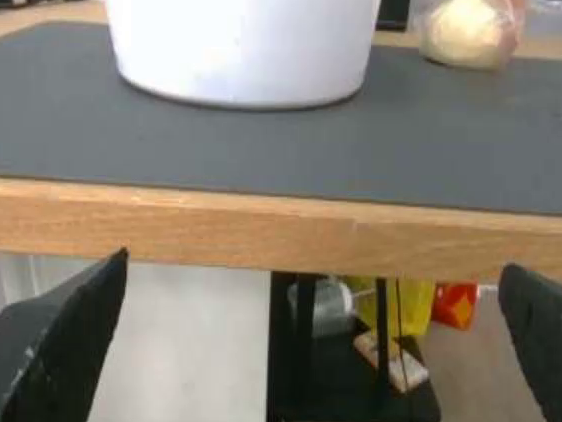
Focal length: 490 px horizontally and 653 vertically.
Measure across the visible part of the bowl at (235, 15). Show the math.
Actual size ≈ 18.5 cm
Opposite edges: (107, 15), (377, 15)
Size in the image = 377 - 107 = 270 px
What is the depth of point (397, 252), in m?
0.224
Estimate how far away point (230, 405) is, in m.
1.134
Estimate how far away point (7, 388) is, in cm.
8.2
